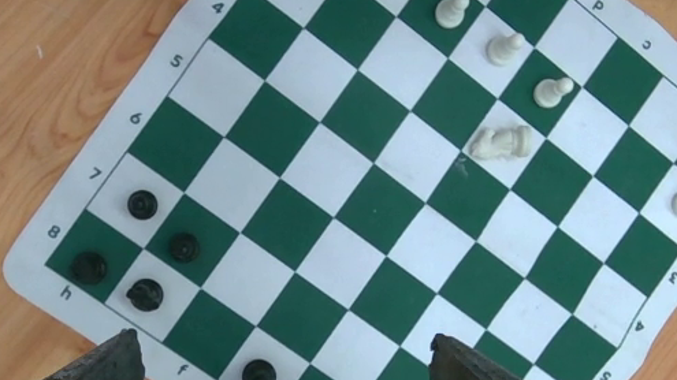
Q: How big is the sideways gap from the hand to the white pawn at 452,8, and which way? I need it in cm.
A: right: 8.9
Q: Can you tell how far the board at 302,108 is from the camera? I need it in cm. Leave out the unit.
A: 32.4
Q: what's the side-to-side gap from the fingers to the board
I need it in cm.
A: right: 0.7
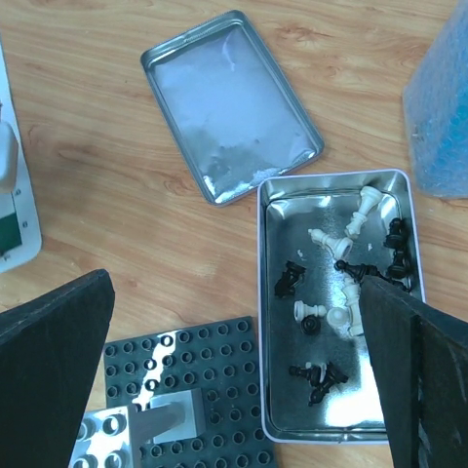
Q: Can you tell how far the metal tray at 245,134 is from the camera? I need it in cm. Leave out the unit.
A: 39.8
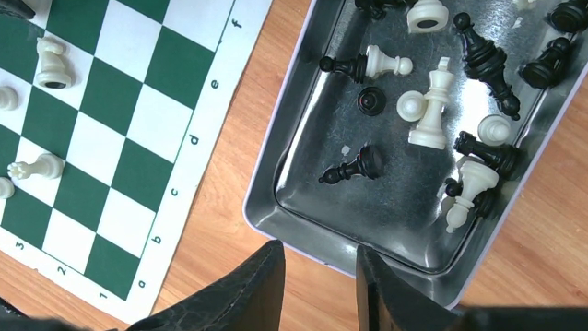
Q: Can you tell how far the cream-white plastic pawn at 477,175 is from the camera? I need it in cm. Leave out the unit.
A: 20.1
